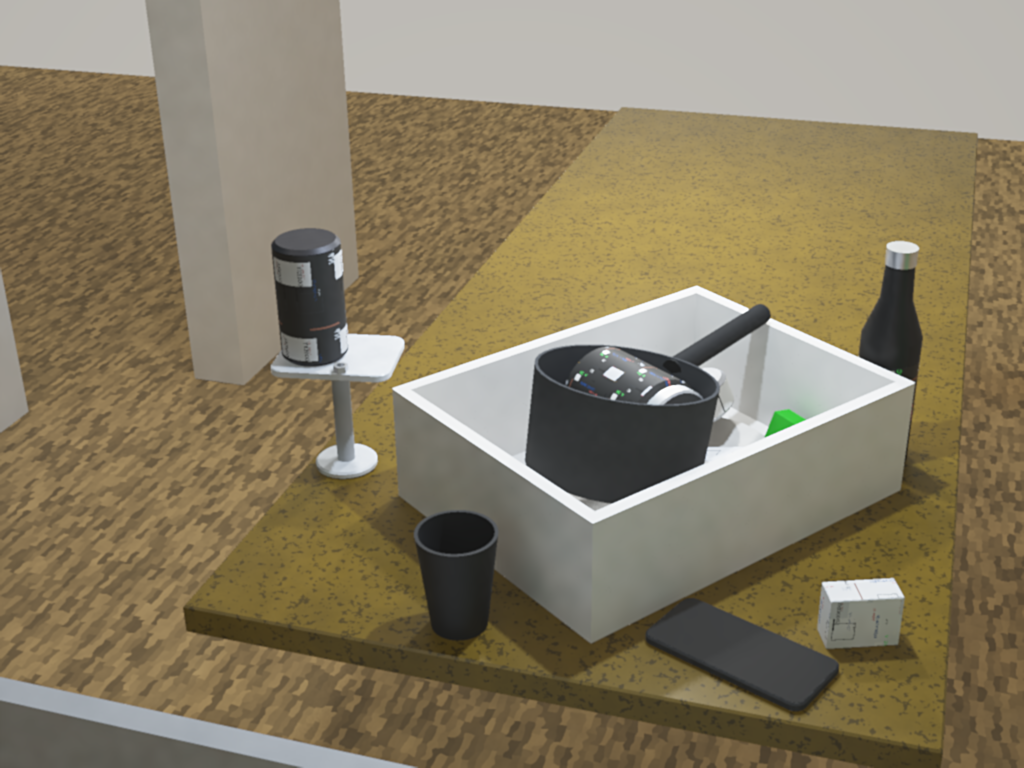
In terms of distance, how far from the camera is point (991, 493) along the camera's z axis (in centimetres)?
309.6

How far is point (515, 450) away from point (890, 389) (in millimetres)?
383

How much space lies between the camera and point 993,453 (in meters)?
3.25

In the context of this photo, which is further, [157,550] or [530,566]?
[157,550]

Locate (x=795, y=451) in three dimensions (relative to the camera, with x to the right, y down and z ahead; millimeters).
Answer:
(255, 61, 1241)

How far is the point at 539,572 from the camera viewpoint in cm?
119.7

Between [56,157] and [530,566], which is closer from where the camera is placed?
[530,566]

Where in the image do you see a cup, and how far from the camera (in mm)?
(457, 574), 1127 mm

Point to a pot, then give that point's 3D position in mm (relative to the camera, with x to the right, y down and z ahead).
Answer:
[624, 432], at (96, 42, 1183)

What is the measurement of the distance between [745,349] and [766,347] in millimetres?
32

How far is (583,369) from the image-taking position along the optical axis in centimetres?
127.7

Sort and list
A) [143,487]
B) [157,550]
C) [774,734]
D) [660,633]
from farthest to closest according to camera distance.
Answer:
1. [143,487]
2. [157,550]
3. [660,633]
4. [774,734]

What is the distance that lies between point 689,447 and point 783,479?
0.329ft

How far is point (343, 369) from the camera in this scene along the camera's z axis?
4.367 ft

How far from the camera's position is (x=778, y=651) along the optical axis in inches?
44.74

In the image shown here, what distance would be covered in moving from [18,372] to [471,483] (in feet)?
8.19

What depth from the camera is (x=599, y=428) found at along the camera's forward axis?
118.6 centimetres

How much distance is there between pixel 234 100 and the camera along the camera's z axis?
132.74 inches

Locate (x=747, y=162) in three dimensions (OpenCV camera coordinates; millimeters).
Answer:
(393, -369, 2301)
